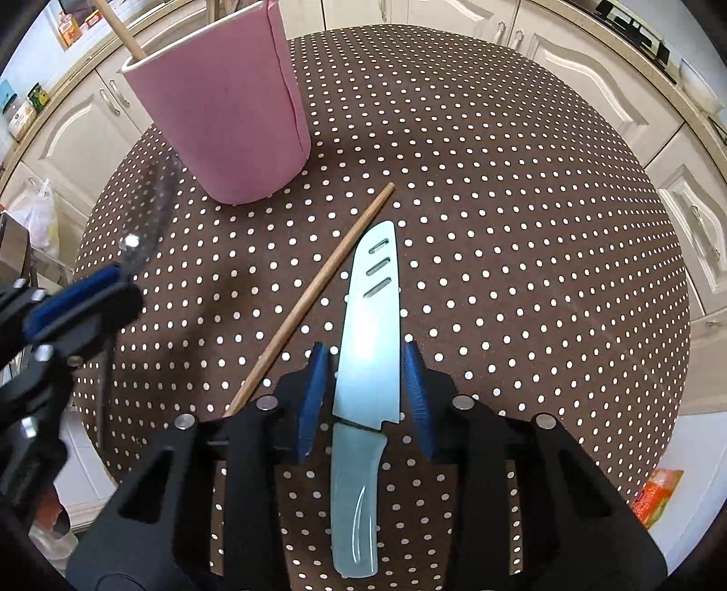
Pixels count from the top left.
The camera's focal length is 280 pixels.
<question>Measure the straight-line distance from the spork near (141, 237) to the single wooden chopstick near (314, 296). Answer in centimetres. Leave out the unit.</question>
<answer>14.3</answer>
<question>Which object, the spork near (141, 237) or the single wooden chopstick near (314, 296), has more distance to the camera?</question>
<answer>spork</answer>
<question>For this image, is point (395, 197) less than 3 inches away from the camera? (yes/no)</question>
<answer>no</answer>
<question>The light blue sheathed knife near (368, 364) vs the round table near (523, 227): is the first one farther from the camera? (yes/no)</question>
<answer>no</answer>
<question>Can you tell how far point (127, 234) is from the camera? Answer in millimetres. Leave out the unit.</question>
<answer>154</answer>
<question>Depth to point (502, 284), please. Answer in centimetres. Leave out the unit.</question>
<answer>13.3</answer>
